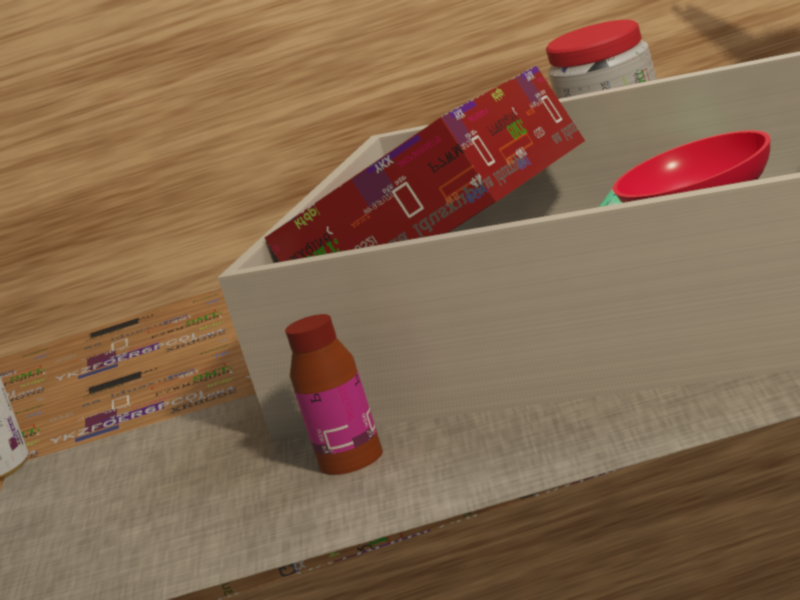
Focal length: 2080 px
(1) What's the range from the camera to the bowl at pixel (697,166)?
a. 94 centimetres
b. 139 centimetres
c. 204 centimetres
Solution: b.
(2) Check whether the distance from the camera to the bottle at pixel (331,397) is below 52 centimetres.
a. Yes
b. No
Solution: b.
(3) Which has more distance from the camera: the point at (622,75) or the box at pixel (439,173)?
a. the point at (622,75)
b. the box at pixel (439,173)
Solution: a.
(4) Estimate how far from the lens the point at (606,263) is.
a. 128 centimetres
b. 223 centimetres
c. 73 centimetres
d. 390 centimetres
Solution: a.
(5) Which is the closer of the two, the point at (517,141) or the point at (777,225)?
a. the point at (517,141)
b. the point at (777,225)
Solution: b.
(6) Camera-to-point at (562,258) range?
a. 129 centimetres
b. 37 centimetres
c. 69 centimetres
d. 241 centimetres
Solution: a.
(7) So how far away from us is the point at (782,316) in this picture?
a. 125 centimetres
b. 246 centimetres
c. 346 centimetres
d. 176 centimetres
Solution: a.
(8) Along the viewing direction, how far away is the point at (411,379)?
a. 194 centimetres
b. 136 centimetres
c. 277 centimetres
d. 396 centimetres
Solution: b.
